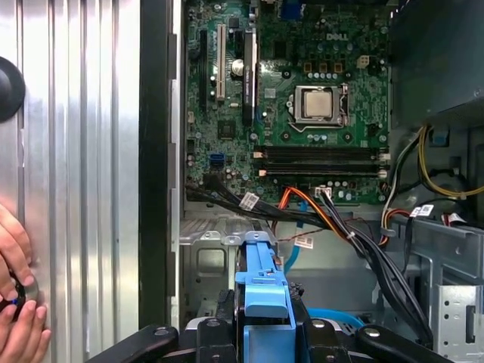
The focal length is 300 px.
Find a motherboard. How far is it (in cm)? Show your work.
Location: (288, 76)
Edges: (187, 100), (387, 103)
Size in pixels = √((387 − 187)² + (103 − 100)²) = 200 px
True size ≈ 24.2 cm
Depth = focal length × true size ÷ size in pixels = 300 × 24.2 ÷ 200 = 36.3 cm
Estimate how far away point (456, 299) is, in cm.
21.8
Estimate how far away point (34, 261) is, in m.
0.377
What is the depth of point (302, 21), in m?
0.358
